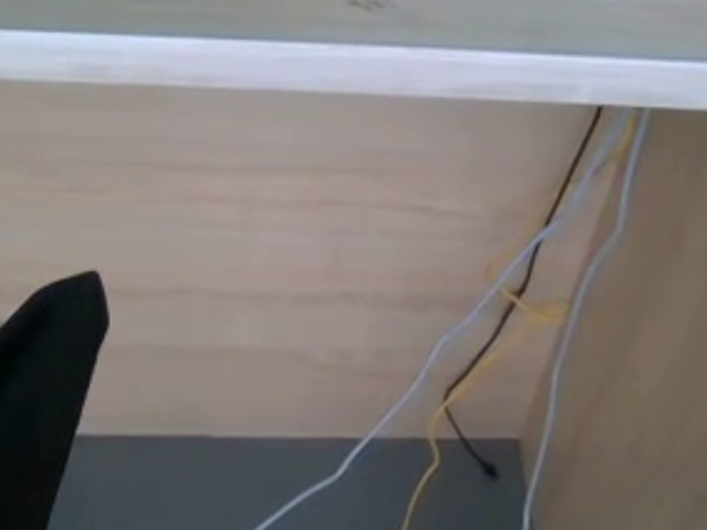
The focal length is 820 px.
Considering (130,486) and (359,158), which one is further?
(130,486)

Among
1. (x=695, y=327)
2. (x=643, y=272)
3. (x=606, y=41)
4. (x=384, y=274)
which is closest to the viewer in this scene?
(x=606, y=41)

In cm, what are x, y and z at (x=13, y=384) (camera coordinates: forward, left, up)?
(10.2, 4.2, -1.5)

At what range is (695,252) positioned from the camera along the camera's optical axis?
0.720m

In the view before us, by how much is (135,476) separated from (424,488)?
420mm

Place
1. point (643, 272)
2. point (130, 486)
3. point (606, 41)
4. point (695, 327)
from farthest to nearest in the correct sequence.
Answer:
point (130, 486), point (643, 272), point (695, 327), point (606, 41)

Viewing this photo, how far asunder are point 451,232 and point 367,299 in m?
0.149

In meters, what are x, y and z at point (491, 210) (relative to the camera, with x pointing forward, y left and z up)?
(0.946, -0.156, 0.059)

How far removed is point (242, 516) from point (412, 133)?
60.4 centimetres

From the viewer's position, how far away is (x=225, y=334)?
1.089 metres

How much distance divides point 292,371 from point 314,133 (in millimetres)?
395

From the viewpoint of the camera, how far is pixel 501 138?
2.883 ft

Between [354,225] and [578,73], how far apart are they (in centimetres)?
69.1

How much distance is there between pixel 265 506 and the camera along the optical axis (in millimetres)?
1159

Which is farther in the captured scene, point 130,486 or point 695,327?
point 130,486

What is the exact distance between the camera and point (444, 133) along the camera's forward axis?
2.866 ft

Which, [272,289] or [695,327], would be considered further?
[272,289]

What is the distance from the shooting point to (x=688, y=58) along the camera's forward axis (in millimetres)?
275

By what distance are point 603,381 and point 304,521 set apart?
0.479 meters

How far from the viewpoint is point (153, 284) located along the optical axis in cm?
102.1

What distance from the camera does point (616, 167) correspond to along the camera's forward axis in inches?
34.84

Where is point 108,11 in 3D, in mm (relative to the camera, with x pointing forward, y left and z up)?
(274, 79, 81)

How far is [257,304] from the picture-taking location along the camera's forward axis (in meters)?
1.048
